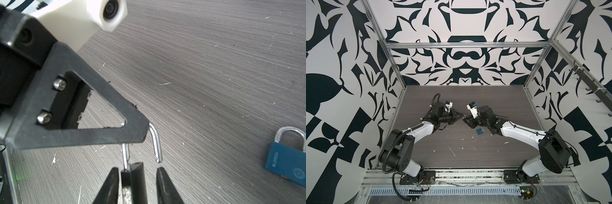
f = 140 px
Prompt: how far ahead along the gripper direction is the blue padlock at 287,163
Tell me briefly.
Response: 4.6 centimetres forward.

Prompt: hmm, the blue padlock at 287,163... left of my hand or right? Tell me briefly.
Response: Going by the photo, right.

Prompt: Report fingertip-to-black padlock at 133,183 range. Tell me briefly.
Response: My estimate: 1.2 centimetres.

